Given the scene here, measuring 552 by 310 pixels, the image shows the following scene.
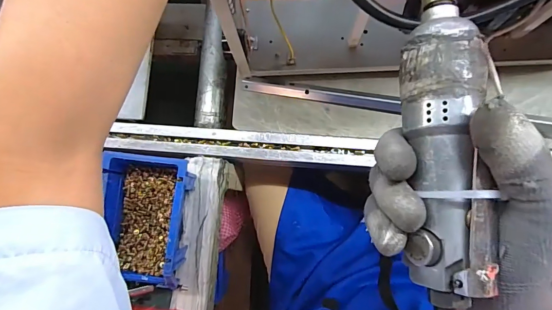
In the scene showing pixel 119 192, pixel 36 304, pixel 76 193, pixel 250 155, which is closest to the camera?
pixel 36 304

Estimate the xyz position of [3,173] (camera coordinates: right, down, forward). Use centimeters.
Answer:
(-12.1, 0.8, 14.9)

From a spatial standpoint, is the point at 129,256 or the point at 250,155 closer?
the point at 129,256

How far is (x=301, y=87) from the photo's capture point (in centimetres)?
50.5

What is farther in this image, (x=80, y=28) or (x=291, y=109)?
(x=291, y=109)

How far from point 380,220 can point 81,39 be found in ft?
0.57

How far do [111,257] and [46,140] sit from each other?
7.0 centimetres

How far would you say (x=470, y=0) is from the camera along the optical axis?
430 mm

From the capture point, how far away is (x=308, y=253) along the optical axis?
0.57 m

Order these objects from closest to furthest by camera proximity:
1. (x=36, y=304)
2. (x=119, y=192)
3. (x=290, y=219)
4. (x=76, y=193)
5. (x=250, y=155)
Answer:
(x=36, y=304) < (x=76, y=193) < (x=119, y=192) < (x=250, y=155) < (x=290, y=219)

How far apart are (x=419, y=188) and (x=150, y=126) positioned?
0.43 meters

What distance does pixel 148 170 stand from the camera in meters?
0.44

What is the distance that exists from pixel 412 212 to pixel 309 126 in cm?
33.2

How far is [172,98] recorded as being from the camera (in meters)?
0.83

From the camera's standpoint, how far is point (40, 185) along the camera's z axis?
15.6cm

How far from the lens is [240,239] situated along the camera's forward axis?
0.82 m

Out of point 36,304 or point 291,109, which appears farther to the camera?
point 291,109

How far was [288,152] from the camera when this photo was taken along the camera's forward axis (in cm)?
49.9

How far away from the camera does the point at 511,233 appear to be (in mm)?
166

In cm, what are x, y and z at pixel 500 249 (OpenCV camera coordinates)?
(10.8, 4.6, 17.0)

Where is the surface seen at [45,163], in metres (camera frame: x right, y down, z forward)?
(-0.107, 0.004, 0.156)

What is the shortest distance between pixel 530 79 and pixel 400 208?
1.519 ft

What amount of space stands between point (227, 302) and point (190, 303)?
354 millimetres
